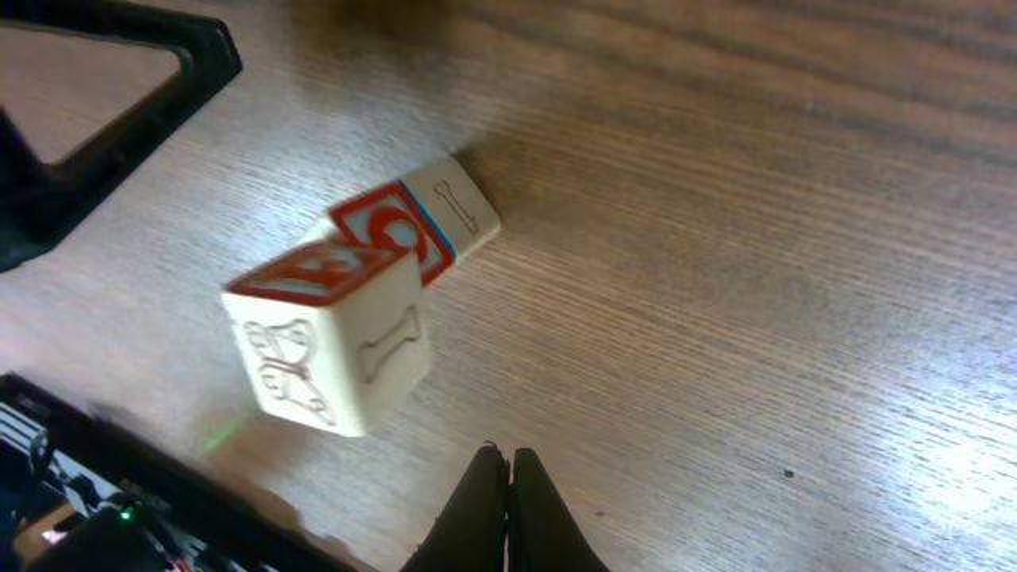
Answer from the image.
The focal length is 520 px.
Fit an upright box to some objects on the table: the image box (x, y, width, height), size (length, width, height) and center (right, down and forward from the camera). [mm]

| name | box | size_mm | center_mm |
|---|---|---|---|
| white and red box | [300, 157, 201, 129] | [30, 11, 56] | [-23, -20, 151] |

